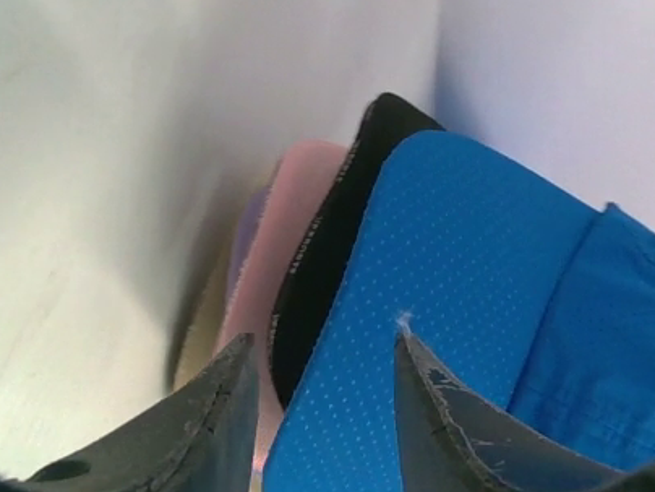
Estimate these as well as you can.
I want to know how far the blue brim at (459,319) is from the camera. Tell me briefly. Answer: Somewhere near 21.1 cm.
I want to know how far pixel (187,73) is from the camera. Tell me briefly. Answer: Somewhere near 22.8 cm.
I want to know how far pixel (222,172) is from the camera. Tell me briefly. Answer: Somewhere near 27.8 cm.
I want to know how far pixel (273,296) is from the camera. Tell me briefly. Answer: Somewhere near 22.7 cm.
I want to know how far pixel (636,359) is from the camera. Tell me briefly. Answer: Somewhere near 22.6 cm.
